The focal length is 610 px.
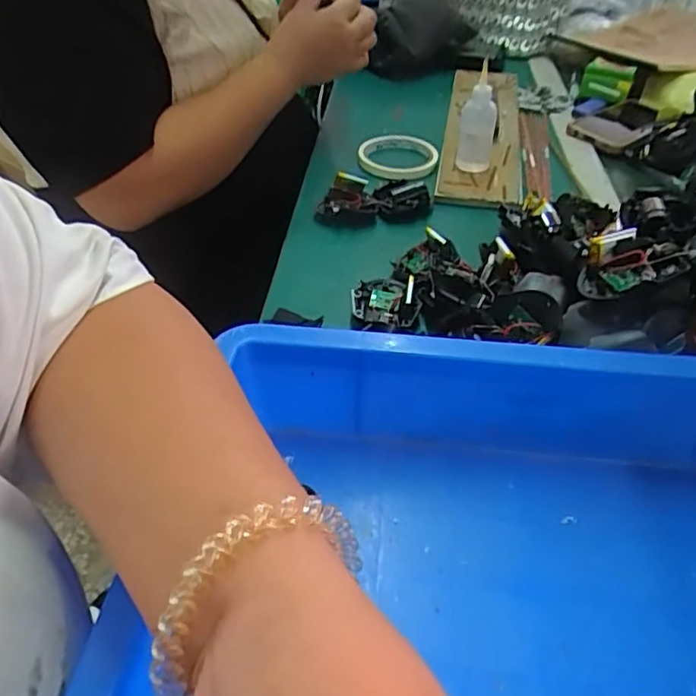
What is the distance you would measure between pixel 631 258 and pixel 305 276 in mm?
279

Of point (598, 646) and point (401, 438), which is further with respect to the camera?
point (401, 438)

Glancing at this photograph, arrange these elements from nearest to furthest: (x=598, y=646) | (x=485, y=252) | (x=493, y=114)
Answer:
(x=598, y=646) → (x=485, y=252) → (x=493, y=114)

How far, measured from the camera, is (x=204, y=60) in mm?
603

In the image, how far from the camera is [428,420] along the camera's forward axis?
37.4 cm

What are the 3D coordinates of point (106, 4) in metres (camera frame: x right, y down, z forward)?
(-0.218, -0.310, 0.549)

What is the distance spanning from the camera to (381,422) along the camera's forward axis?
379mm

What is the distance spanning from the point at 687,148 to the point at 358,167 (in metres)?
0.387

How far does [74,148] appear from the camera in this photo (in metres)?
0.613

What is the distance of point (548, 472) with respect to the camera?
1.224ft

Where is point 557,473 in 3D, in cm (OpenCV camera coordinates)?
(12.8, 7.7, 37.2)

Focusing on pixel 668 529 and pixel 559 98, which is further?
pixel 559 98

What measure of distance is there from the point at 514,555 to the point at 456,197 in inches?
15.97

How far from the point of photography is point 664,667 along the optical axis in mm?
293

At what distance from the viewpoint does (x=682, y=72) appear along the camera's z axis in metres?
0.885

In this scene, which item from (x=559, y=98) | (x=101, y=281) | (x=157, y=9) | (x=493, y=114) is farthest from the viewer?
(x=559, y=98)

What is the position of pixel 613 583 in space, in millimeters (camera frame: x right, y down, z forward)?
(141, 125, 322)

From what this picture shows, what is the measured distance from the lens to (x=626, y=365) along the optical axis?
1.115 feet

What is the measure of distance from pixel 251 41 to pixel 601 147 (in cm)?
44.2

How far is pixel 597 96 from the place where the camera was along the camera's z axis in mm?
869

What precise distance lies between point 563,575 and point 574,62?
35.34 inches

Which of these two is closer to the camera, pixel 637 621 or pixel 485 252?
pixel 637 621

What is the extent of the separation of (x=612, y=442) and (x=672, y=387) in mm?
51
